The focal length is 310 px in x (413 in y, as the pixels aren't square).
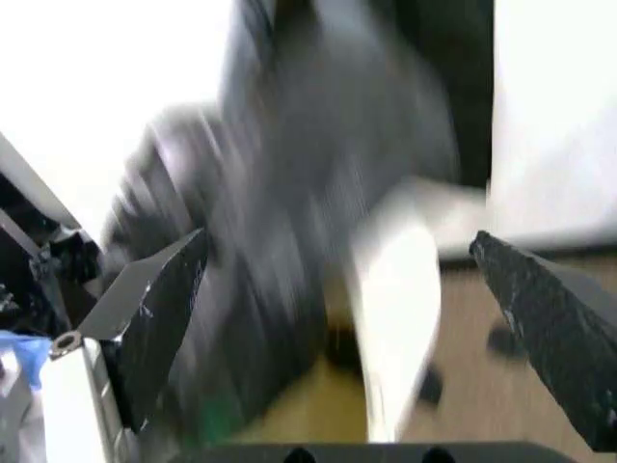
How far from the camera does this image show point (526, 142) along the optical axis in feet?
1.547

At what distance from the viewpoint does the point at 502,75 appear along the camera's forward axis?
425 mm

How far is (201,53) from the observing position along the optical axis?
481mm

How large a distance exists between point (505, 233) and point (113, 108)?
0.740 metres

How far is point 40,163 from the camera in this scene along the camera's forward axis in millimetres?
677

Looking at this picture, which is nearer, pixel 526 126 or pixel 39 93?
pixel 526 126

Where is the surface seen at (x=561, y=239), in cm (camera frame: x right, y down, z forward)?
(46.7, 0.6, 55.7)

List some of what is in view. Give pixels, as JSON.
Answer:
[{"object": "blurred bag", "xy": [290, 212]}]

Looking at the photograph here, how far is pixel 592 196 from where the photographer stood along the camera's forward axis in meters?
0.503

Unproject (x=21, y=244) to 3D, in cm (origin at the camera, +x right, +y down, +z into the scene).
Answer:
(-89.4, 2.2, 98.6)

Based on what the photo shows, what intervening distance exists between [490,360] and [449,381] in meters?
0.071

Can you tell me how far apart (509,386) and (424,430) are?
143 millimetres

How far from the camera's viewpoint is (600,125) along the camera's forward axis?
1.438ft

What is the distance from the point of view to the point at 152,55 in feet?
1.625

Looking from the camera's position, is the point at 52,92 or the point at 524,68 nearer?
the point at 524,68

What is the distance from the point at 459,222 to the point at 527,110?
18.2 cm

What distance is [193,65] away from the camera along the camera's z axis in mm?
494
